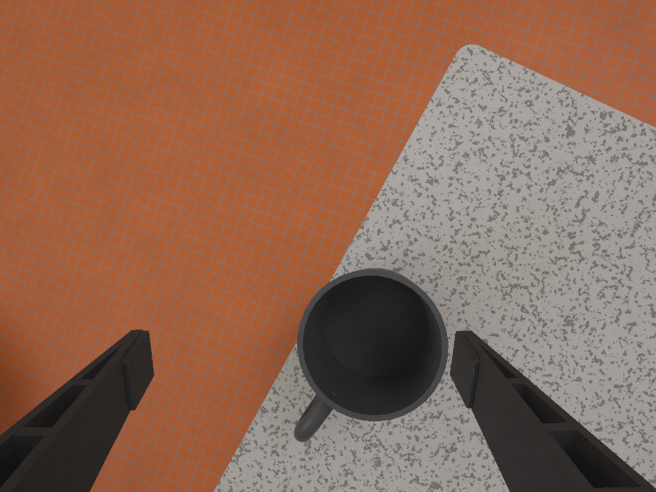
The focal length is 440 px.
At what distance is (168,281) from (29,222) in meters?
0.121

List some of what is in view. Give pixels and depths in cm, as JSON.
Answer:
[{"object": "mug", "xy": [369, 349], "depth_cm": 29.3}]

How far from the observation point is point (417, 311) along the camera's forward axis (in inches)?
11.42

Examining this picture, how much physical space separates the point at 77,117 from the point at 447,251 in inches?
11.42

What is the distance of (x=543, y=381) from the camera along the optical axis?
0.282m

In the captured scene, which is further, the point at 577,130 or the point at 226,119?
the point at 226,119

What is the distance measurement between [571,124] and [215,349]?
0.929ft

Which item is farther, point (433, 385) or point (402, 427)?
point (402, 427)

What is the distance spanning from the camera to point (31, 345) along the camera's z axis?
0.331 meters

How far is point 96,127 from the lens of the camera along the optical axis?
331 mm

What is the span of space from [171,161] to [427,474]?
27.9 centimetres

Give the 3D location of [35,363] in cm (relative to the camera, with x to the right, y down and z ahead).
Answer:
(-21.9, 8.8, 33.0)

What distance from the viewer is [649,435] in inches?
10.75

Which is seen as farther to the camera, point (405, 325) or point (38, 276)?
point (38, 276)

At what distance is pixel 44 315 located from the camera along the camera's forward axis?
33.0 cm

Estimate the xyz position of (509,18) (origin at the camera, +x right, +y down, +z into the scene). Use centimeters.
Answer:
(12.2, -15.2, 29.4)

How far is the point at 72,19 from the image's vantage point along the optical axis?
0.337 meters

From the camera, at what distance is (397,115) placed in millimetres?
302
